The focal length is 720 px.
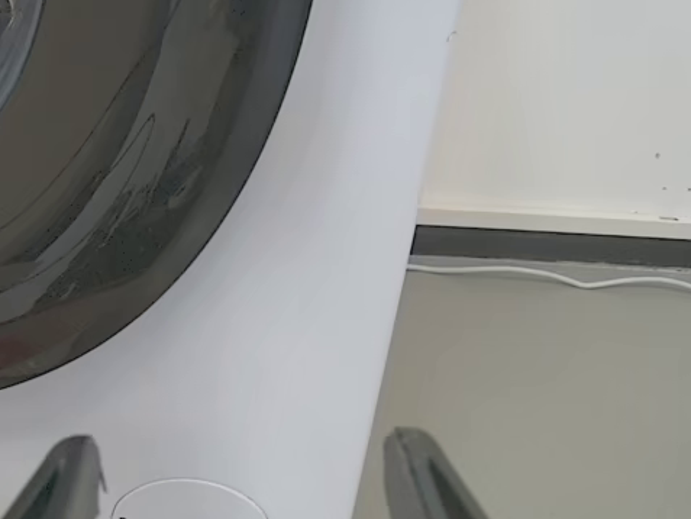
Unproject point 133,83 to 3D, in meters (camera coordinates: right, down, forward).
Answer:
(-0.074, -0.061, 0.244)

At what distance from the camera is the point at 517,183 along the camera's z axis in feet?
2.887

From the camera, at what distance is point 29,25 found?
0.815 ft

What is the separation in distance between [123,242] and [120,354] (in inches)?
4.01

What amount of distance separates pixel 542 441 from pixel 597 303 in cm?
24.1

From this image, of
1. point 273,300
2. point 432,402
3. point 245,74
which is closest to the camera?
point 245,74

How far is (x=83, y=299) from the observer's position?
28.9cm

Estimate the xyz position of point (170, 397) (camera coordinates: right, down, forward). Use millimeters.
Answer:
(-96, 77, 376)

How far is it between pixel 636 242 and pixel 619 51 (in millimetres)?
232

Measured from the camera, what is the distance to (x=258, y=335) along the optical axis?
0.355m

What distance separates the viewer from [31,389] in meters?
0.364

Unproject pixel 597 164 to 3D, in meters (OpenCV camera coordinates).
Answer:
(0.283, -0.104, 0.872)

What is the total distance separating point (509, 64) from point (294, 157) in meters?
0.555

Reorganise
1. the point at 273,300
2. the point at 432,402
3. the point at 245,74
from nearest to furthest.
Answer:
the point at 245,74, the point at 273,300, the point at 432,402

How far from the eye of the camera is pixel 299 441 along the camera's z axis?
404mm

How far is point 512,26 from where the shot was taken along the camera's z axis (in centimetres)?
77.5

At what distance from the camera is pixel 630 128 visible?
85.1 cm

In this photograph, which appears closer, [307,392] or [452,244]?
[307,392]

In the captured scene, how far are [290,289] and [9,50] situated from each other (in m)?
0.161

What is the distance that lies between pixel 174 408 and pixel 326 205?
0.497 feet

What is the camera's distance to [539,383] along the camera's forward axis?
2.376 feet

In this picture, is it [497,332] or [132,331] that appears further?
[497,332]
